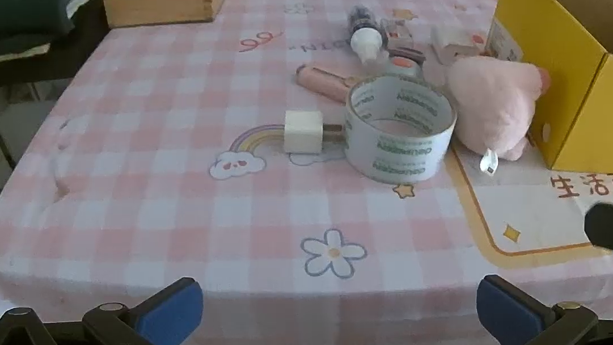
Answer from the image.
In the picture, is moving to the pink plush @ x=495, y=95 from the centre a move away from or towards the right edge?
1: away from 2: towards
2
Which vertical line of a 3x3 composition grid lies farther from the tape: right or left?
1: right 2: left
2
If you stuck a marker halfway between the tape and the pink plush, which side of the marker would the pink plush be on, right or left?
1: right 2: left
1
